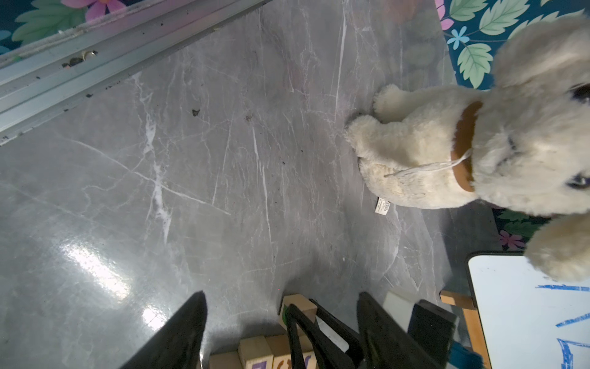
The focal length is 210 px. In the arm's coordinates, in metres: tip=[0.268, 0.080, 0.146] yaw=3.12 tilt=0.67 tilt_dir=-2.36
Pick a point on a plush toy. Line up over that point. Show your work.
Plush toy: at (451, 145)
Spot straight below the gripper: (223, 237)
Gap right in the picture ≈ 0.181 m
Gap up in the picture ≈ 0.084 m
Picture right, in the arm's axes = (cos(yaw), sin(yaw)) = (cos(3.12), sin(3.12)) = (-1.000, 0.022)
Picture up, in the arm's axes = (-sin(yaw), cos(yaw)) = (-0.022, -1.000)
Move = gap right × picture right + gap up × picture up = 0.181 × (-1.000, 0.022) + 0.084 × (-0.022, -1.000) = (-0.183, -0.080) m
Target = tip + move = (0.268, 0.080) + (-0.183, -0.080) = (0.085, 0.000) m
Length of the move = √((-0.183)² + (-0.080)²) = 0.200 m
Lined up already (within 0.02 m)? 0.200 ≥ 0.02, so no
